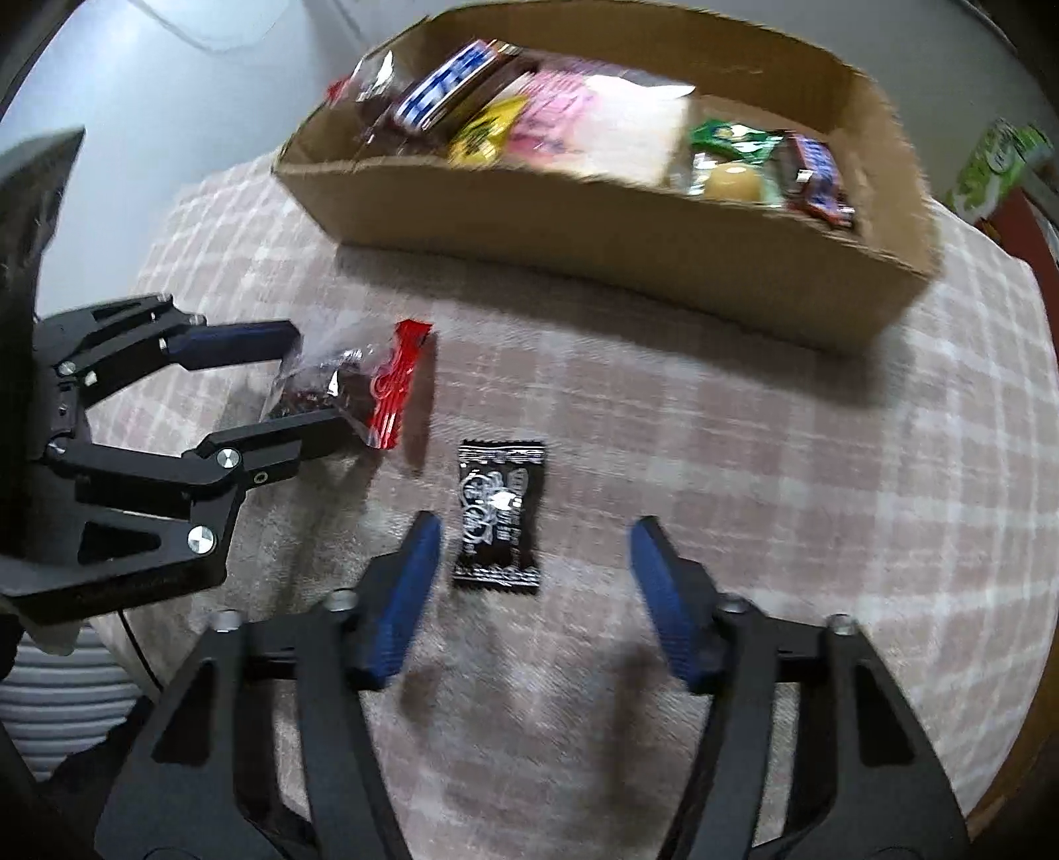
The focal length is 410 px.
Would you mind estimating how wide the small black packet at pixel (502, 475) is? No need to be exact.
Around 24 mm, I'd say.
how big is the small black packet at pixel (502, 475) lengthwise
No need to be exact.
Probably 48 mm.
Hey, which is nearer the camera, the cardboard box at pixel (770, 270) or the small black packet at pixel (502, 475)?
Closer: the cardboard box
